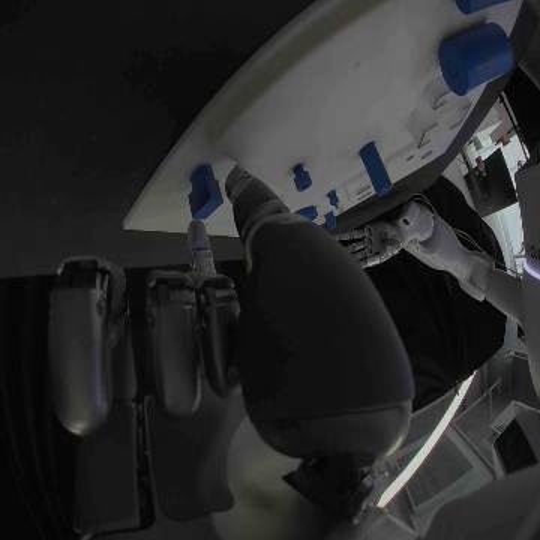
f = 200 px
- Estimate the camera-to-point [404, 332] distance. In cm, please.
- 101.9 centimeters
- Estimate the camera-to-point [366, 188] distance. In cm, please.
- 29.5 centimeters
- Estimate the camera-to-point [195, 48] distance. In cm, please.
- 6.2 centimeters
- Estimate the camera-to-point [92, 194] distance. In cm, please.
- 10.1 centimeters
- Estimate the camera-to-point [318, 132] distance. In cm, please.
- 11.8 centimeters
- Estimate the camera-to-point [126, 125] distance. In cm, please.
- 7.7 centimeters
